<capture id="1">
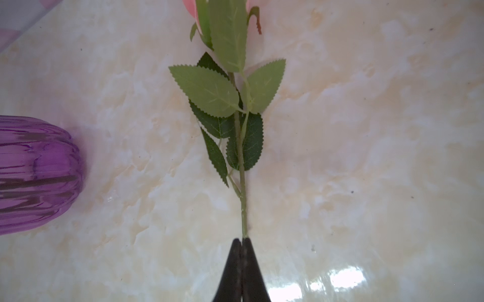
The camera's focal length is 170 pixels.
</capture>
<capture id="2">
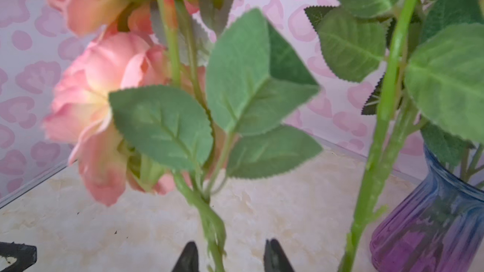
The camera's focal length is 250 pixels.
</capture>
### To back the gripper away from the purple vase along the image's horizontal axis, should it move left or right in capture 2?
left

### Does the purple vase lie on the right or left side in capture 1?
left

